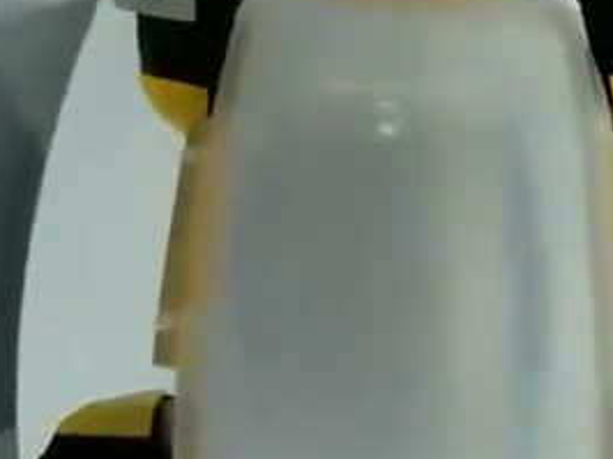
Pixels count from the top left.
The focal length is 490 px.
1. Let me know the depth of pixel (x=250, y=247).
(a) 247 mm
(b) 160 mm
b
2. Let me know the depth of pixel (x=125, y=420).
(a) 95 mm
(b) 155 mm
a
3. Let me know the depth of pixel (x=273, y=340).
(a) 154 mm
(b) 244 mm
a
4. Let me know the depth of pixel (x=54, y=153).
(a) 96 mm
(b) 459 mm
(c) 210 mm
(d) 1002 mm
c
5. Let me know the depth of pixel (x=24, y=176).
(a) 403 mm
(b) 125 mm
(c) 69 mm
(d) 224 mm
d
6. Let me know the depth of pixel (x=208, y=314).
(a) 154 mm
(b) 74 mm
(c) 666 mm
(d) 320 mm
a
